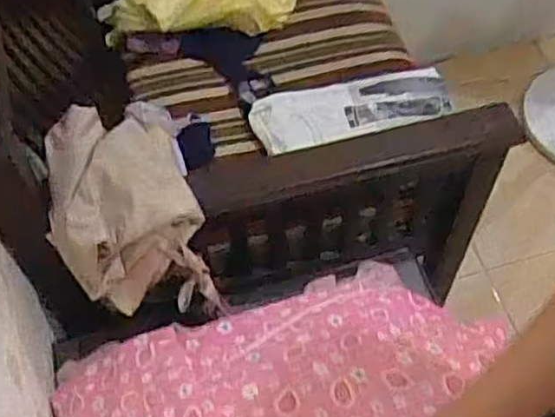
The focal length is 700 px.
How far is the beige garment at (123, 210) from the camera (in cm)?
81.4
